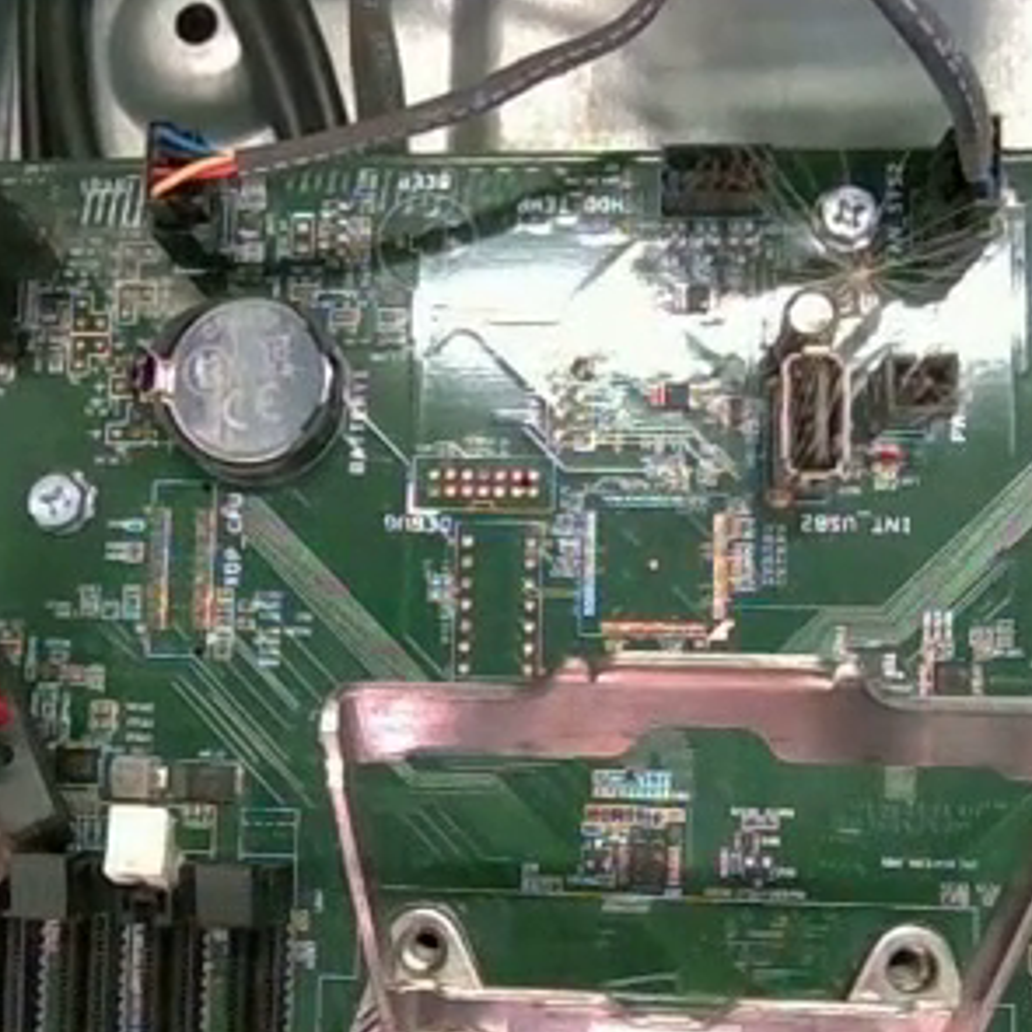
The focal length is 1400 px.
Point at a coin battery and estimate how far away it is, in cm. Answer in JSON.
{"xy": [257, 383], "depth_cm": 16.4}
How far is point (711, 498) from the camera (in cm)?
16.5
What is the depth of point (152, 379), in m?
0.166
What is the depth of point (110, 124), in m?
0.193
